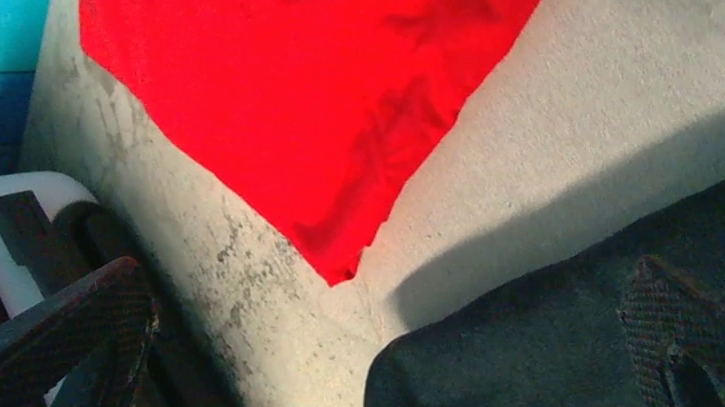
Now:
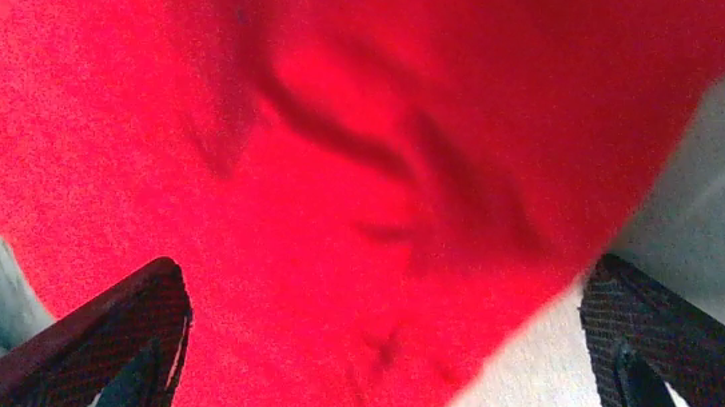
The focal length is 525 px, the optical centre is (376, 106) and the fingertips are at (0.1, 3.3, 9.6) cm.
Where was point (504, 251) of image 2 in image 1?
[475, 25]
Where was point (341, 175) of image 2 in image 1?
out of view
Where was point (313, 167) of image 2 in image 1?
out of view
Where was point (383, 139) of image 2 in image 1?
out of view
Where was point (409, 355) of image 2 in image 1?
[414, 107]
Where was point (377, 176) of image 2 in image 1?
out of view
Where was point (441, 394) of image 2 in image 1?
[432, 136]
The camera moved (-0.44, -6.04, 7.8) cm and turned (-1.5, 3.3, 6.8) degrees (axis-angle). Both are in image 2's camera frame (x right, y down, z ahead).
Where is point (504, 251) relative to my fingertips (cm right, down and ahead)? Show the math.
Match in image 1: (475, 25)
Lens distortion: small
Without the rotation = (475, 25) rotated by (1.5, -3.3, -6.8) degrees = (433, 2)
Shift in y = 2 - 251 = -249 px
Pixels from centre = 2 - 106 = -104 px
Depth = (focal length * move down - pixels from centre * move ahead) / shift = (525 * (-6.04) - (-104) * 7.8) / (-249) = (-3171 - (-811.2)) / (-249) = -2359.8 / (-249) = 9.5 cm
Right of the camera = (x - centre x) * depth / focal length = (504 - 376) * 9.5 / 525 = 2.3 cm
Down from the camera = (y - centre y) * depth / focal length = (251 - 106) * 9.5 / 525 = 2.6 cm
From the fingertips = (right, down, depth) - fingertips = (2.3, 2.6, 9.5) - (0.1, 3.3, 9.6) = (2.2, -0.7, -0.1) cm
Between the fingers? maybe
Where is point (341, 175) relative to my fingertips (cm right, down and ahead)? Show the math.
Match in image 1: out of view, so can't triangulate
Estimated depth: about 10.9 cm
Right of the camera = (x - centre x) * depth / focal length = (341 - 376) * 10.9 / 525 = -0.7 cm
Down from the camera = (y - centre y) * depth / focal length = (175 - 106) * 10.9 / 525 = 1.4 cm
From the fingertips = (right, down, depth) - fingertips = (-0.7, 1.4, 10.9) - (0.1, 3.3, 9.6) = (-0.8, -1.9, 1.3) cm
Between the fingers? no
